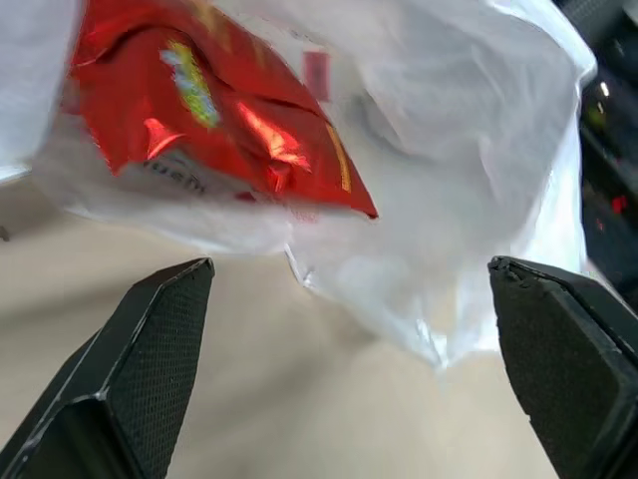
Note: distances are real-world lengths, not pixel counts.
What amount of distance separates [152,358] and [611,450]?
7.5cm

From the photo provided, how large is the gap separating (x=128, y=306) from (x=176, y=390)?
0.020 m

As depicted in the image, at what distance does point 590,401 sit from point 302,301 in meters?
0.152

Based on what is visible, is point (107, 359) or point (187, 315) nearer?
point (107, 359)

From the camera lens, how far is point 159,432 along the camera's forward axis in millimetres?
68

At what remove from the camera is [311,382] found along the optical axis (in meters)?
0.180

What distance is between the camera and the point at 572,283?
0.245 feet

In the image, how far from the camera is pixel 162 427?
6.9 centimetres

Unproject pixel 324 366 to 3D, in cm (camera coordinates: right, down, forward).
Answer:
(0.5, 6.2, 19.0)

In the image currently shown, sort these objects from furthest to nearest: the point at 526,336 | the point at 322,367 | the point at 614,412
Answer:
the point at 322,367
the point at 526,336
the point at 614,412

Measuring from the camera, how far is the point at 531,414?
79mm

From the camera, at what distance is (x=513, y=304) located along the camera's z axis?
88mm

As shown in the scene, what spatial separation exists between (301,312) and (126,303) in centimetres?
13.6

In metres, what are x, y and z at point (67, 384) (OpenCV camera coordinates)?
(-0.036, 0.021, 0.057)

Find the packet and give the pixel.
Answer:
(200, 111)

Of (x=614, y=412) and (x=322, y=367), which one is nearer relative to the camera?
(x=614, y=412)

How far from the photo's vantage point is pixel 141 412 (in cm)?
6.2

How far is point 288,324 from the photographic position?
0.635 feet
